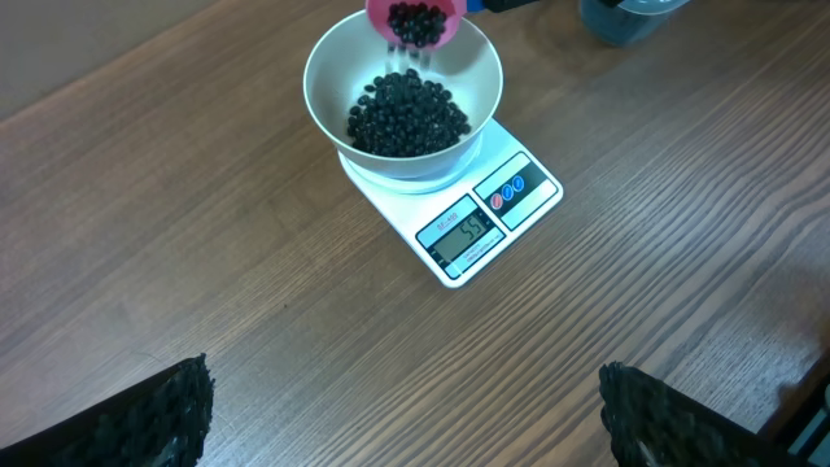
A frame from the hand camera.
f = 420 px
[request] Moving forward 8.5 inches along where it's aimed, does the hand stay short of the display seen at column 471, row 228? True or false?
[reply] True.
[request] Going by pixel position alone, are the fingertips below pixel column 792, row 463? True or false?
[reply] False.
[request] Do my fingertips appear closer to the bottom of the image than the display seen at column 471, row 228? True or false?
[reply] True.
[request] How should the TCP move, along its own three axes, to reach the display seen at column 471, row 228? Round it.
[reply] Right by 2 inches, down by 4 inches and forward by 11 inches.
